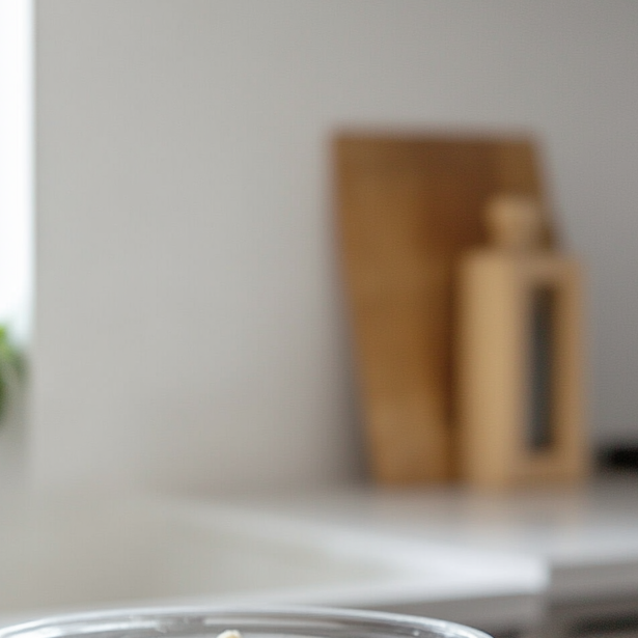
Q: Report the longest visible dimension of the wooden utensil holder. Roughly is fine.
A: My estimate is 0.3 m.
Q: would the wooden utensil holder be more than 0.07 m across
(yes/no)
A: yes
Q: What's the depth of the wooden utensil holder in this frame? Roughly is fine.
A: Roughly 2.7 m from the viewpoint.
